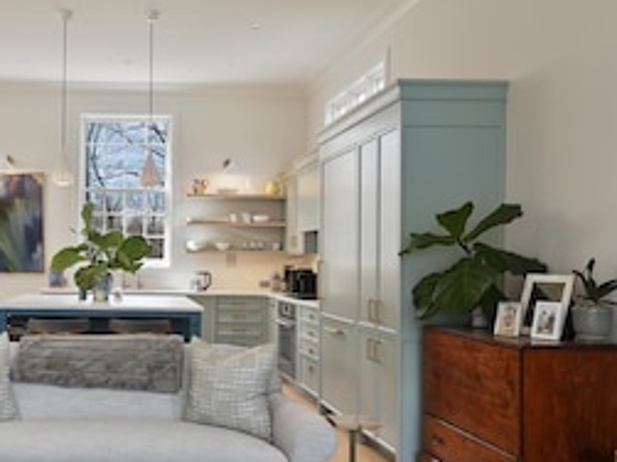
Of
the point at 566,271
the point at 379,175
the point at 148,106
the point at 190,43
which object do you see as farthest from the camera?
the point at 148,106

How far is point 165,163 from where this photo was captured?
8290 mm

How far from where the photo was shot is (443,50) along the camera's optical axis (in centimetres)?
534

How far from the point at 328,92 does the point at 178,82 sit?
1.69 metres

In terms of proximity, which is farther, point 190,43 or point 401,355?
point 190,43

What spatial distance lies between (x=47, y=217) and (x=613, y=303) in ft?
19.8

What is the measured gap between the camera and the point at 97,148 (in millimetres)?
8117

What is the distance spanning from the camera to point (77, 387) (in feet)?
10.8

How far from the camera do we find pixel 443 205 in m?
4.48

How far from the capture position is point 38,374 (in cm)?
325

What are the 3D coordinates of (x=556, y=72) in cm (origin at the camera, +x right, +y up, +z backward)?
(119, 80, -412)

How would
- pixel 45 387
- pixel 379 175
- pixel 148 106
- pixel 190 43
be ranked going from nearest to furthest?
pixel 45 387, pixel 379 175, pixel 190 43, pixel 148 106

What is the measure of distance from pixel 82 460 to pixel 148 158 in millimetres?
5612

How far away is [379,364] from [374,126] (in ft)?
4.86

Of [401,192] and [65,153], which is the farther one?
[65,153]

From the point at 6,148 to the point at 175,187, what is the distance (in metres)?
2.02

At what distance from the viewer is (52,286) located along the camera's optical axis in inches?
281

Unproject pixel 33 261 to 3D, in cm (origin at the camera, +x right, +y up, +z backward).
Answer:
(-314, -35, -783)

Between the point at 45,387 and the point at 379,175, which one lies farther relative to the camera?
the point at 379,175

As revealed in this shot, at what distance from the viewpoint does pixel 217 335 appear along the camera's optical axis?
25.3 feet

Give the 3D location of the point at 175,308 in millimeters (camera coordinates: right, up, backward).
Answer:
(-942, -544, -5016)

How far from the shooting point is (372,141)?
16.0 ft

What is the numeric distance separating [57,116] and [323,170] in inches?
146
